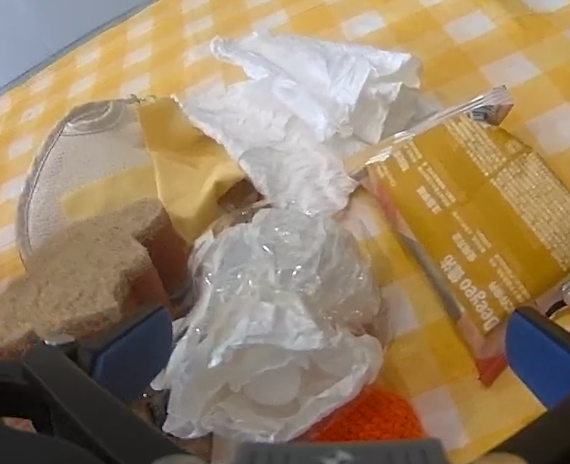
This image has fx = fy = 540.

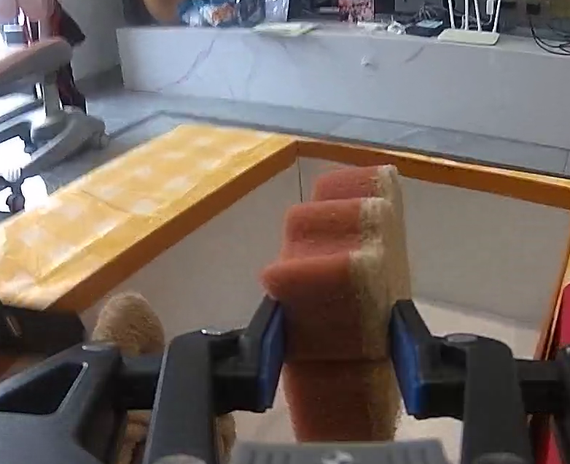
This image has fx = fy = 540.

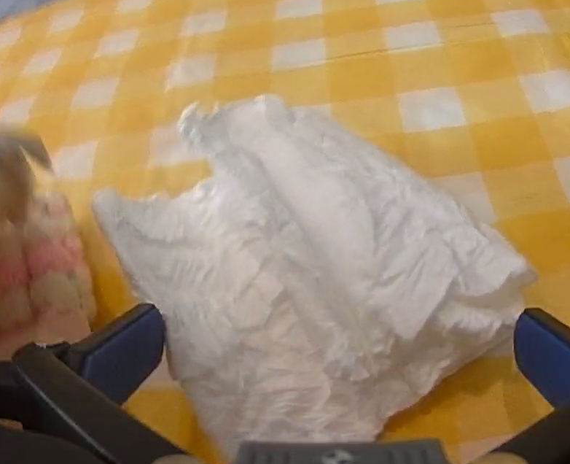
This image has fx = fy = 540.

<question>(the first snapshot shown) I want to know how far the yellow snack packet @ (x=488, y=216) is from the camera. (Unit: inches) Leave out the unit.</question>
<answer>7.9</answer>
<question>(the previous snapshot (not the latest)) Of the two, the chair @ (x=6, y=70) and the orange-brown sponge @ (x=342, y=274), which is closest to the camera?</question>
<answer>orange-brown sponge</answer>
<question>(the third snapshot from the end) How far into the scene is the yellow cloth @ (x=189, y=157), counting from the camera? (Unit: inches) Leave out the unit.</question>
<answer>11.3</answer>
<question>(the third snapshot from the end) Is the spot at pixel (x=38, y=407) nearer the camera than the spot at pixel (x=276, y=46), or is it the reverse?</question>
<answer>spot at pixel (x=38, y=407)</answer>
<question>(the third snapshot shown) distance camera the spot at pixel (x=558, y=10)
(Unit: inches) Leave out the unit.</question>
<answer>10.3</answer>
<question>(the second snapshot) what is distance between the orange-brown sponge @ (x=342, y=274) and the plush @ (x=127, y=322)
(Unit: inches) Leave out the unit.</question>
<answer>5.2</answer>
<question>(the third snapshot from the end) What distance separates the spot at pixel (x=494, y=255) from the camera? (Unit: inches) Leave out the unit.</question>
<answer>7.6</answer>
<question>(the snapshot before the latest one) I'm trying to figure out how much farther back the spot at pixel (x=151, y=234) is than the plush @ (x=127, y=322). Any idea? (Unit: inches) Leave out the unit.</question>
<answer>2.6</answer>
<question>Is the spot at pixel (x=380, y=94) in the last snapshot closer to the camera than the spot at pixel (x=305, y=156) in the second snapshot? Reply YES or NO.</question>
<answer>YES</answer>
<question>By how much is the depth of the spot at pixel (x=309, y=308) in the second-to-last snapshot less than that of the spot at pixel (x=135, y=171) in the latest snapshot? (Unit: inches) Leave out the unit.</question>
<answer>5.2</answer>
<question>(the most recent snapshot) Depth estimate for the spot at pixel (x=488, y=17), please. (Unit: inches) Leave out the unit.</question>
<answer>10.6</answer>
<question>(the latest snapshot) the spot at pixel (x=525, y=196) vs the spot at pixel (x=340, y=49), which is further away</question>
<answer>spot at pixel (x=340, y=49)</answer>
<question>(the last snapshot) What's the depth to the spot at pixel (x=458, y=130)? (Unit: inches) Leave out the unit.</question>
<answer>9.0</answer>
